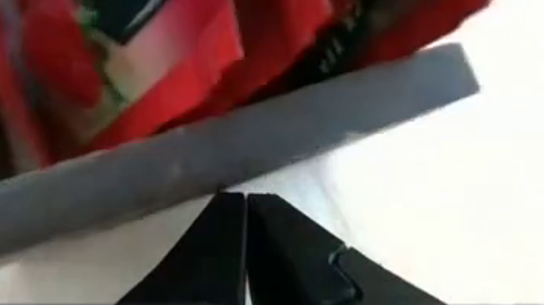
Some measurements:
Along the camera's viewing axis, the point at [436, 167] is 0.137 m out.
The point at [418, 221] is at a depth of 0.134 m.
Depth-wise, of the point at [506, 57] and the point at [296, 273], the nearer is the point at [296, 273].
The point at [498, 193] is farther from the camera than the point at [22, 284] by 0.032 m.
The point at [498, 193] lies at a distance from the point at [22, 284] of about 0.121 m.
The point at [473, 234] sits 0.137 m from the camera.
